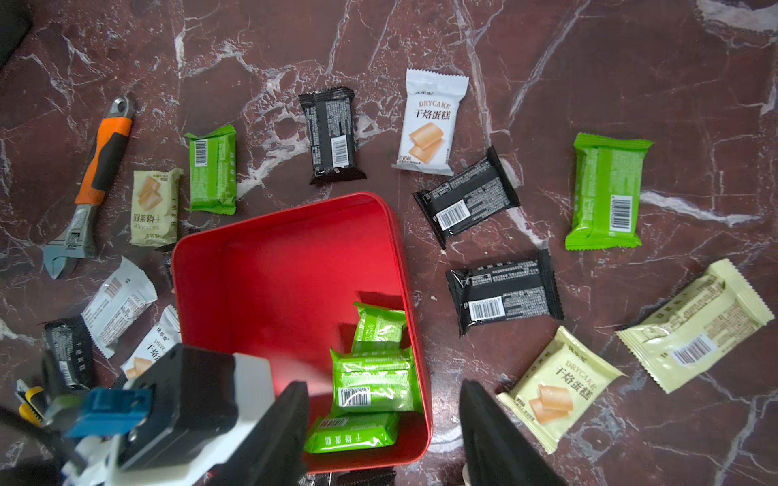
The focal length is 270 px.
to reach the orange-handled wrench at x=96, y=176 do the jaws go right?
nope
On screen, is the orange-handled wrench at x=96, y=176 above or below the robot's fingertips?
above
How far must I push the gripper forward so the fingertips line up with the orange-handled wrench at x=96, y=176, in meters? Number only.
0.226
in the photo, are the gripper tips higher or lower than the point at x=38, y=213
lower
